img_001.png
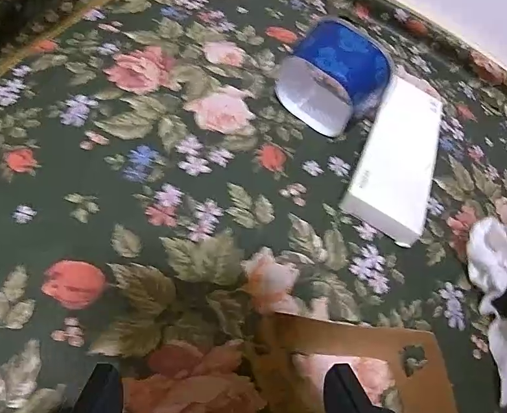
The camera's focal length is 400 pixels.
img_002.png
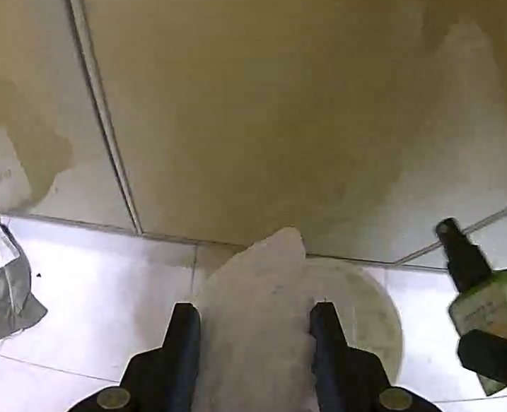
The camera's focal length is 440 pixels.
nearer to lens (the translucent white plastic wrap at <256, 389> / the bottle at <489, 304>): the translucent white plastic wrap
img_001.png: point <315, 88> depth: 24 centimetres
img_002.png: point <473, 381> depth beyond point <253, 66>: 39 centimetres
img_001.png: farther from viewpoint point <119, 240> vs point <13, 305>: point <119, 240>
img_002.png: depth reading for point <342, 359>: 9 centimetres
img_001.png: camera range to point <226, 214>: 21 centimetres
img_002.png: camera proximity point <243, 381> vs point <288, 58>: point <243, 381>
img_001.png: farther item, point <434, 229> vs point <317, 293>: point <434, 229>
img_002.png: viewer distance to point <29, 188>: 44 centimetres
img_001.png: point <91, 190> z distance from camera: 20 centimetres
